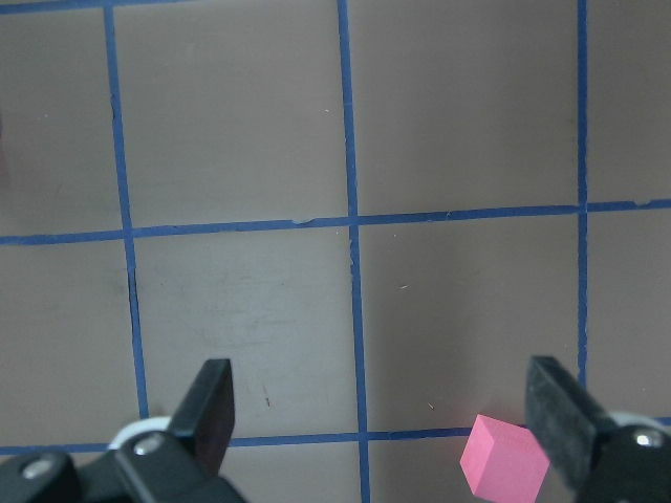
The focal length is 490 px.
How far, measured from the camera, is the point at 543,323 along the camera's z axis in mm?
519

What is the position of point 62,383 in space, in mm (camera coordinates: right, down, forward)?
(-305, 145, 530)

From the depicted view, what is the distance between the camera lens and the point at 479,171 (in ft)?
1.657

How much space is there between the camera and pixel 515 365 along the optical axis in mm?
524

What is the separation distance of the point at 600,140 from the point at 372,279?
27.3 cm

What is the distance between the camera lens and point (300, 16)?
49.2cm

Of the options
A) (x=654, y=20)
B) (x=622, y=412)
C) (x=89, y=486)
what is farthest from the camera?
(x=622, y=412)

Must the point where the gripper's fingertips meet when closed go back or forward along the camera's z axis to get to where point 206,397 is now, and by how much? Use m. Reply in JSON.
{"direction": "back", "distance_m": 0.039}

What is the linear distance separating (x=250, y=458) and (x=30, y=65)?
471 mm

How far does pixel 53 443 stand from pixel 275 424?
24.5 cm

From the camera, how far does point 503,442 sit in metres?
0.467

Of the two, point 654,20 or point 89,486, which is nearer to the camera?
point 89,486

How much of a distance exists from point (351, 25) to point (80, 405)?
49.4cm

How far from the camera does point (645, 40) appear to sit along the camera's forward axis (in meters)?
0.491

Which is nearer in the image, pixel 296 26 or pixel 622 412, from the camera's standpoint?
pixel 296 26

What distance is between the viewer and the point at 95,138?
19.86 inches

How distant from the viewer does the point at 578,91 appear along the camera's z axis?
497 mm

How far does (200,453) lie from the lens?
0.112m

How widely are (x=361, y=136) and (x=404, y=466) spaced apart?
358 mm

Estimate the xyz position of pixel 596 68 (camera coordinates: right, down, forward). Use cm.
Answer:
(25.5, -18.3, 49.4)

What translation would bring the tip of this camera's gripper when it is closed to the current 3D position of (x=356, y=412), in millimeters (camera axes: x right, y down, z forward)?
(3, 137, 371)

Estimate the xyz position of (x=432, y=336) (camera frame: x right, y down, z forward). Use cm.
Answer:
(9.4, 9.3, 52.2)

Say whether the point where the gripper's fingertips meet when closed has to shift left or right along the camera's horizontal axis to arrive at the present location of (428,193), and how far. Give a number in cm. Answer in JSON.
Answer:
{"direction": "right", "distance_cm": 7.6}

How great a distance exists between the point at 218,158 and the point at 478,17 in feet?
0.981

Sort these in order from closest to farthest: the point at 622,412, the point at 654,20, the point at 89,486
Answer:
1. the point at 89,486
2. the point at 654,20
3. the point at 622,412

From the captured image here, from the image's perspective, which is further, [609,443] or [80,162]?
[80,162]

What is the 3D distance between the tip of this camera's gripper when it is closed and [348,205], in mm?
360
